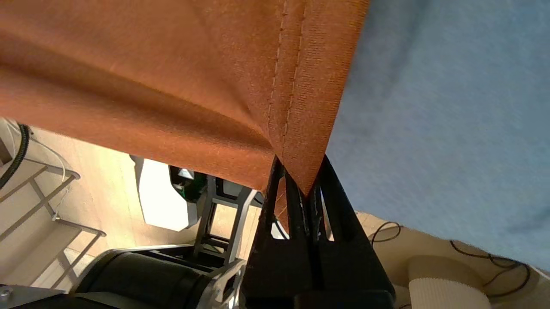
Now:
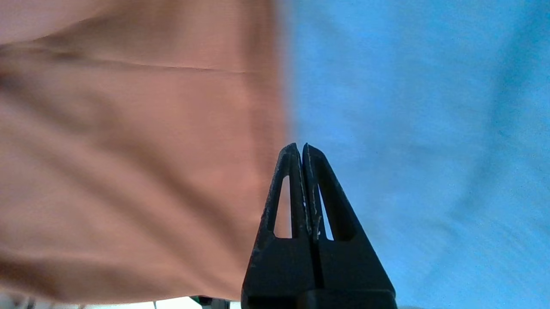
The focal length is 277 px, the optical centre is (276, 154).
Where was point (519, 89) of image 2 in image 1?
out of view
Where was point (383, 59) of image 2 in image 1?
out of view
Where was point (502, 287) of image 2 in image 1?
out of view
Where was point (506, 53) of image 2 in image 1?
out of view
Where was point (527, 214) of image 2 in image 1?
out of view
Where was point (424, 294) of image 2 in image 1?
[523, 205]
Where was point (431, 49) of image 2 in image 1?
out of view
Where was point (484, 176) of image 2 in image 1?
out of view
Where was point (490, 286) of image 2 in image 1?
out of view
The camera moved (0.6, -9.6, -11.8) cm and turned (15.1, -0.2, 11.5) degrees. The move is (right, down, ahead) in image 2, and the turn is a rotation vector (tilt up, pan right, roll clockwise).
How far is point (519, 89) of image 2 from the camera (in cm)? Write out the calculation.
Match in image 1: out of view, so can't triangulate
Estimated depth ≈ 17.2 cm
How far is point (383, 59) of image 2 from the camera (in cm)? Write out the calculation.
Match in image 1: out of view, so can't triangulate
Estimated depth ≈ 17.5 cm
